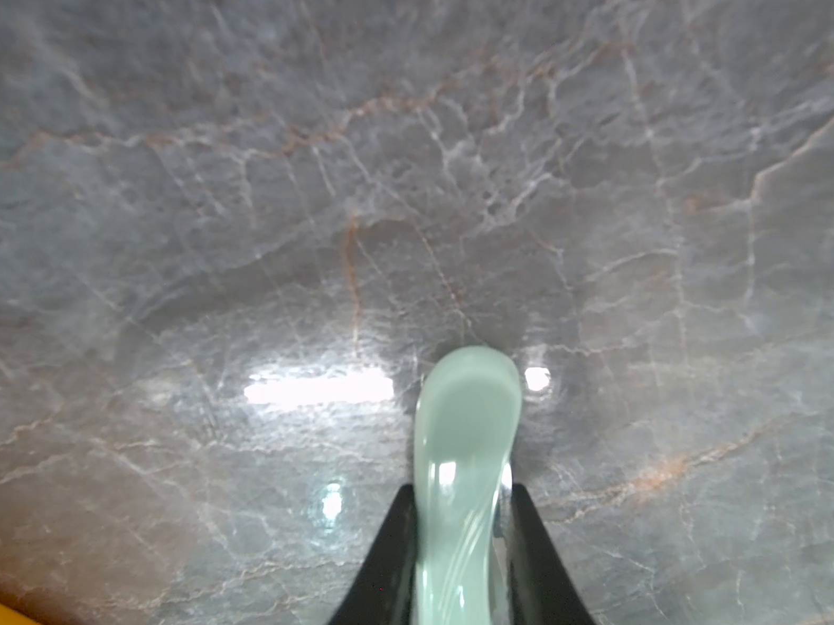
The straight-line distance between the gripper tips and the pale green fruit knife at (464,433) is 3 cm.
